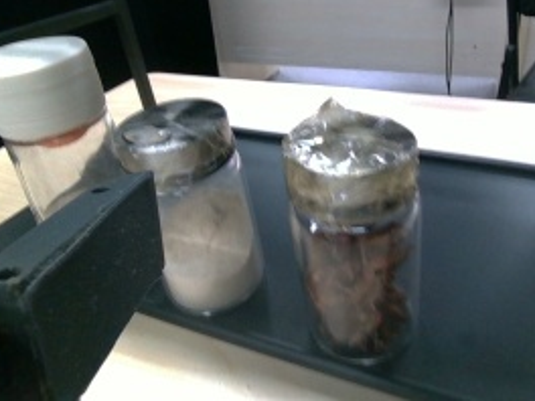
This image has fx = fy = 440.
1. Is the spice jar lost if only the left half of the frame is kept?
yes
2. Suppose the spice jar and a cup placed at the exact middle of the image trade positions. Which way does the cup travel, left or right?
right
